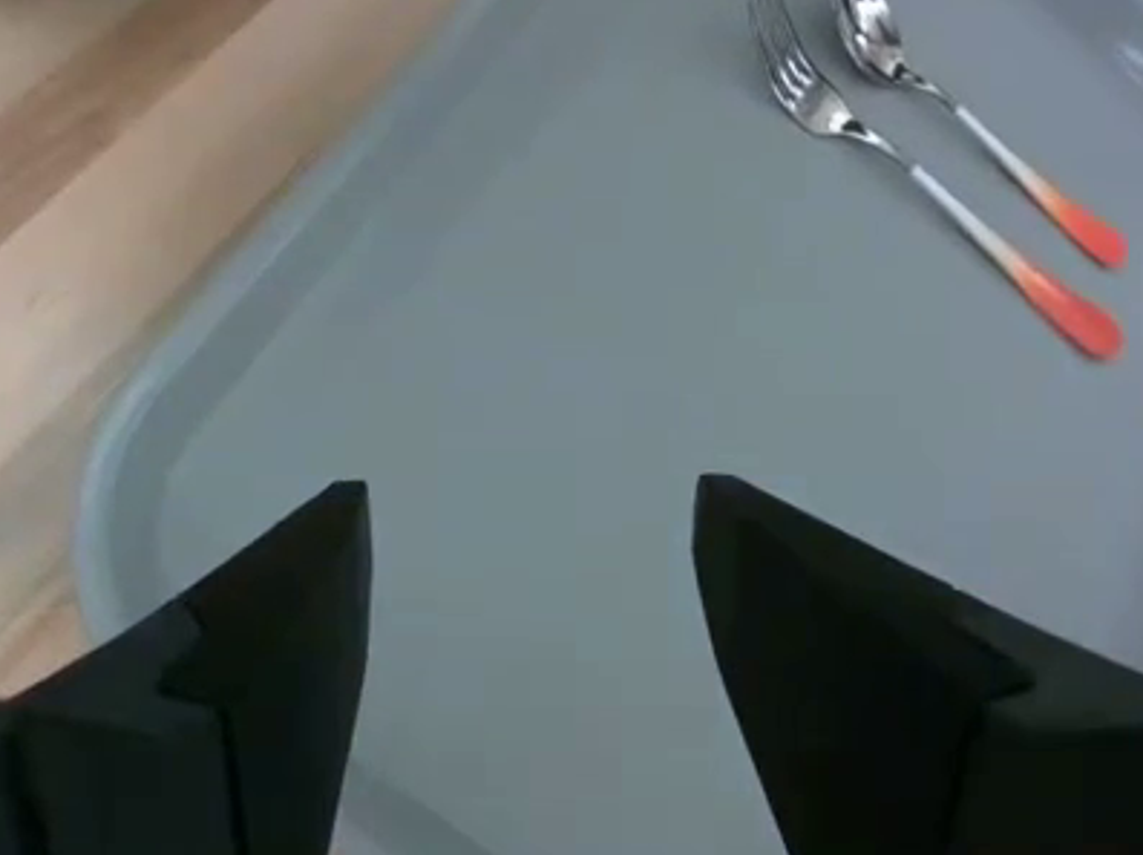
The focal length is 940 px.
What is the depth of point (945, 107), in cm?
37.9
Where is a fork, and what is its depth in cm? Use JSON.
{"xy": [813, 102], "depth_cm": 35.8}
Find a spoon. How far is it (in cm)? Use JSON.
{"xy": [862, 12], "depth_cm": 36.3}
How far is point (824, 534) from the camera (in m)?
0.089
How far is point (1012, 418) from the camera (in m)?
0.352
